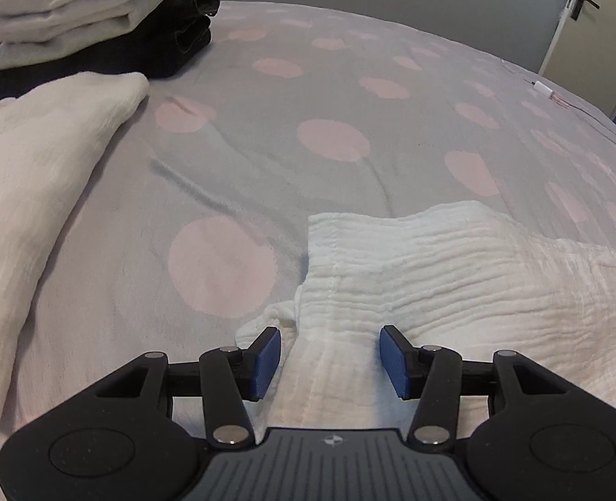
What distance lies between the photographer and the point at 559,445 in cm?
4.5

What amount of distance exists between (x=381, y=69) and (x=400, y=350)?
0.507 metres

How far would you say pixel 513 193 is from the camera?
31.7cm

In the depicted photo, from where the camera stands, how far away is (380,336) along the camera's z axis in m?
0.146

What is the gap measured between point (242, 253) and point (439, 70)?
22.83 inches

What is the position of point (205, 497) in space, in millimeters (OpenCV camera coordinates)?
(-18, 40, 44)

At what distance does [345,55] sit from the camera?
1.666 ft

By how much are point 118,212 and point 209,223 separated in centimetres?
7.2

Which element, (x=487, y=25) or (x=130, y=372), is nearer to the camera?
(x=130, y=372)

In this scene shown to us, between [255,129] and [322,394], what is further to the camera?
[255,129]

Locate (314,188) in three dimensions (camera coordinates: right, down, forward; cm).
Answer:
(0.5, -4.8, 26.5)

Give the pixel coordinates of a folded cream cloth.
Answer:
[24,176]

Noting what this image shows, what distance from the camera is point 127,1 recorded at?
0.812ft

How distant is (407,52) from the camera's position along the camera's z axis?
0.611 metres

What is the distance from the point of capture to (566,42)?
1.294 metres

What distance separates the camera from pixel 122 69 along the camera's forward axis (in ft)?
1.089

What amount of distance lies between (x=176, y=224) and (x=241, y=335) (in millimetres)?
95
